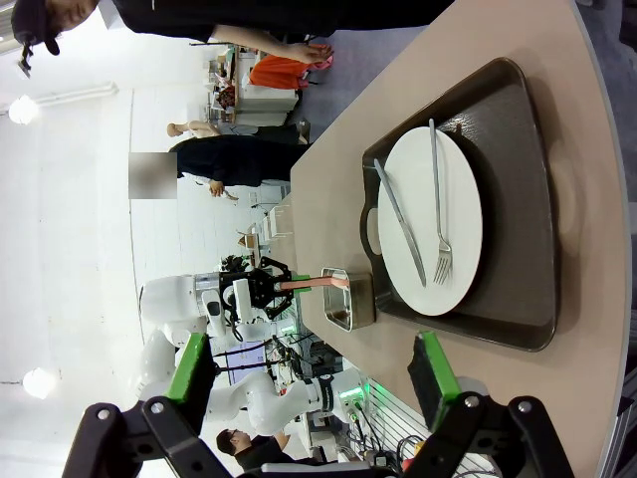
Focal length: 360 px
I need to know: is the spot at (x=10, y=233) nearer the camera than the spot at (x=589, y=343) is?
no

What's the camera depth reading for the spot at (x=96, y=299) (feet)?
11.7

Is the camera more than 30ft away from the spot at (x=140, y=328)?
no

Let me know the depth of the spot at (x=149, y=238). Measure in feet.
12.4

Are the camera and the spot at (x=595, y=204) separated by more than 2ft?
no

